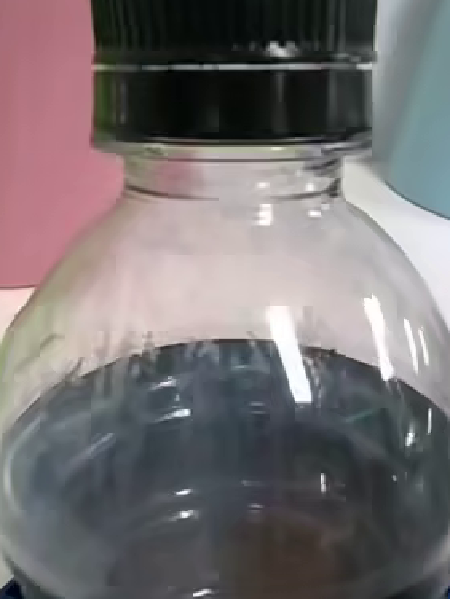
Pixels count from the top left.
pixel <420, 204> to pixel <77, 131> straight line (cm):
35.5
camera-to-pixel <2, 332> distance (cm):
30.3
pixel <23, 23> distance from viewpoint (cm):
27.2
pixel <378, 172> depth beyond pixel <80, 23> (cm):
33.6
camera depth of pixel <420, 204> (cm):
56.6
